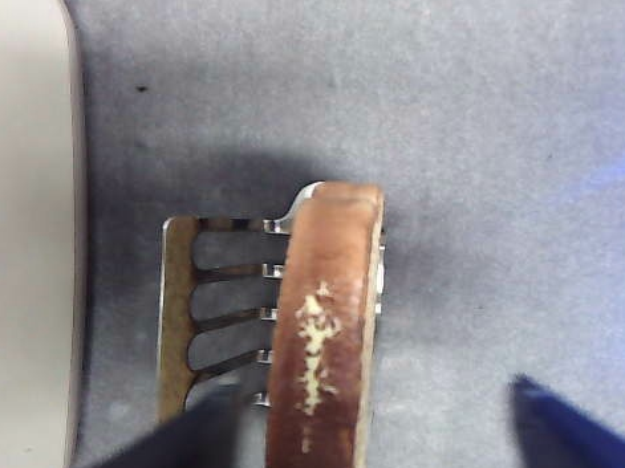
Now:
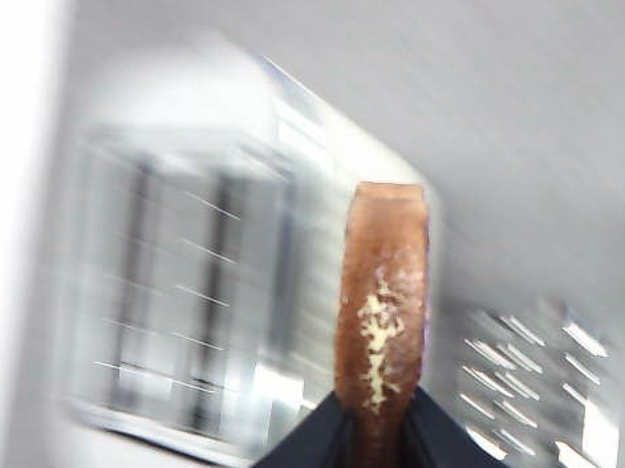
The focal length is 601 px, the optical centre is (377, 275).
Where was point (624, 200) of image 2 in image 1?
[412, 44]
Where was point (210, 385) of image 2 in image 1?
out of view
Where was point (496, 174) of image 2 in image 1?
[211, 8]
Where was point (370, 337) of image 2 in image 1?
moved
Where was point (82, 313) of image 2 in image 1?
out of view
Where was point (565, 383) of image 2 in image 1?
hidden
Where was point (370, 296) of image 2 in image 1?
moved
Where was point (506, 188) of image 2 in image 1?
[229, 33]
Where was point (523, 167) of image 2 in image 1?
out of view
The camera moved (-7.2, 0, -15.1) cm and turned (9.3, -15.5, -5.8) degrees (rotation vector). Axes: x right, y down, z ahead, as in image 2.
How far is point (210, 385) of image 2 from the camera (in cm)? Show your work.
Same point in image 1: out of view, so can't triangulate
Depth ≈ 30.1 cm
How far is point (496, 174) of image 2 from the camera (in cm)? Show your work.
Same point in image 1: (211, 8)
Lens distortion: small
With the camera's turn undone = (211, 8) rotated by (-9.3, 15.5, 5.8) degrees = (403, 118)
Shift in x = 403 - 496 = -93 px
Pixels from centre = 403 - 377 = 26 px
Depth = (focal length × move right - pixels from centre × move ahead) / shift = (601 × (-7.2) - 26 × (-15.1)) / (-93) = (-4327.2 - (-392.6)) / (-93) = -3934.6 / (-93) = 42.3 cm
